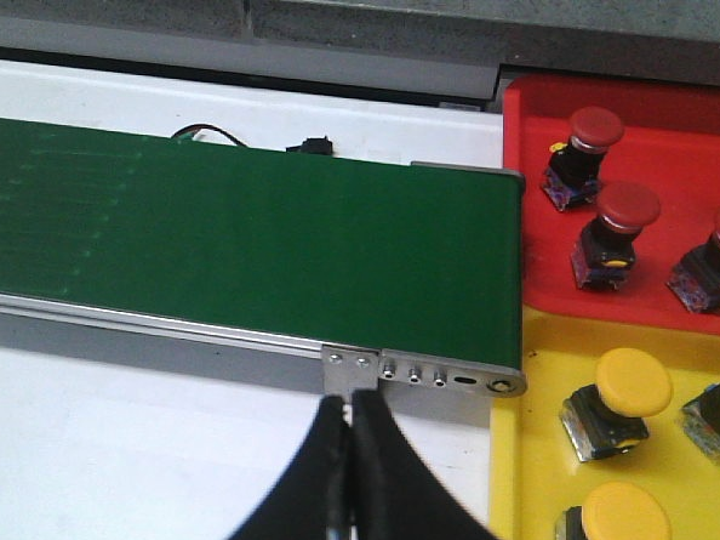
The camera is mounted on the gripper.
**Question:** how much to nudge the hand left or right for the yellow tray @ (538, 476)
Use inches. Tell me briefly.
**Answer:** 4.3 in right or so.

**Question:** In the gripper's frame of reference, is the yellow tray up or down from the jaws' axis, and how much (inches)? Tell me briefly.
**Answer:** Go 6.4 in down.

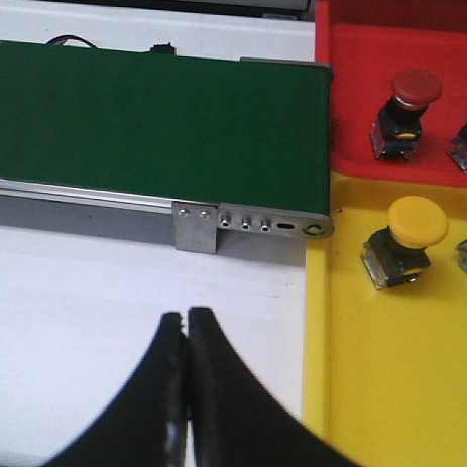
**Question:** how much to nudge the hand left or right for the yellow button @ (418, 220)
Use inches. Tell me briefly.
**Answer:** 5.8 in right or so.

**Question:** In the gripper's frame of reference, is the yellow tray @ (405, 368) up or down from the jaws' axis, and how much (inches)? Tell me briefly.
**Answer:** Go 6.0 in down.

